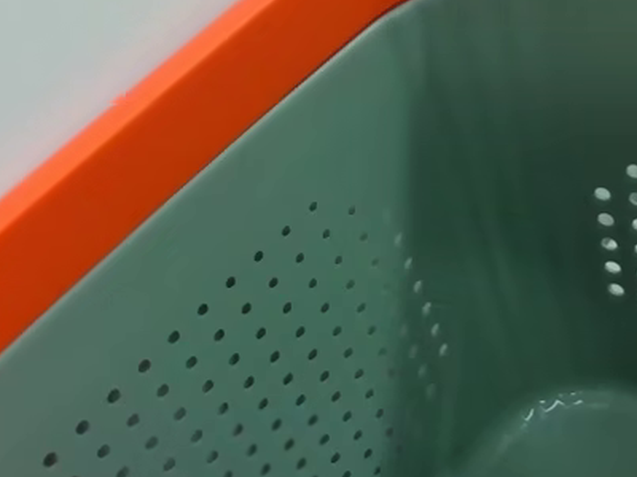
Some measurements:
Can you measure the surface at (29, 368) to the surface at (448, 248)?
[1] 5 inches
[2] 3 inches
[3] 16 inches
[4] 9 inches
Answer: [1] 5 inches
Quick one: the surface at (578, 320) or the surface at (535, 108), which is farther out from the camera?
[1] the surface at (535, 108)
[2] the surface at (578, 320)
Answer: [2] the surface at (578, 320)
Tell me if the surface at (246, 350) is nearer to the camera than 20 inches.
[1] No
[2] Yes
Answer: [2] Yes
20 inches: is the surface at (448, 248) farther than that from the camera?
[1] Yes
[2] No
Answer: [2] No
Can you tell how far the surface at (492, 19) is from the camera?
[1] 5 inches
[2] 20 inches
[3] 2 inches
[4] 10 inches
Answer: [4] 10 inches
